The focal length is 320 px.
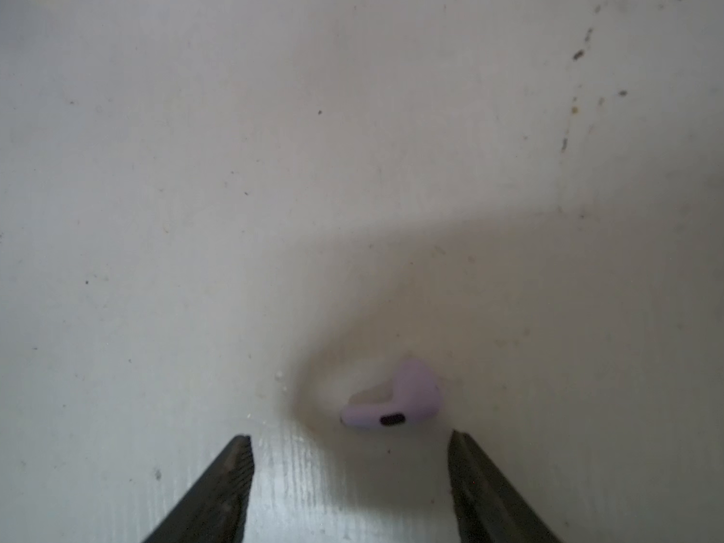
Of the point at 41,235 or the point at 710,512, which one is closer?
the point at 710,512

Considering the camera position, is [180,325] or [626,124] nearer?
[626,124]

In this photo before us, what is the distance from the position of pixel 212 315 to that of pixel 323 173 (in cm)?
6.4

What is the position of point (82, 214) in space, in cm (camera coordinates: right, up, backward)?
(-12.0, 2.3, -13.5)

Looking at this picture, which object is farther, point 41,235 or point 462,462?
point 41,235

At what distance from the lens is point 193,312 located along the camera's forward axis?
0.395 ft

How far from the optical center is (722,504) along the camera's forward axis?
0.086 meters

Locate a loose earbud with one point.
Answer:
[397,401]

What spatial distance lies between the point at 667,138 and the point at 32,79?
24.9 cm

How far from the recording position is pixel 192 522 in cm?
6.1

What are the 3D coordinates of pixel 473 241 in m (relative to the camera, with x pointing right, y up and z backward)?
(0.034, 0.009, -0.101)

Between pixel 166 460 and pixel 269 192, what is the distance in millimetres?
102

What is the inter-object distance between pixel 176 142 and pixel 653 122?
15.8 cm

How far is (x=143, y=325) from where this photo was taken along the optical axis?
12.5 centimetres

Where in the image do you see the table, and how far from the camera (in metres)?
[177,188], 0.124 metres

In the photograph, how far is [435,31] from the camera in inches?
4.19

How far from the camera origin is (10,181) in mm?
146

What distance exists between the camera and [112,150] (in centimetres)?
13.3

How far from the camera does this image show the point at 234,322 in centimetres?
11.7
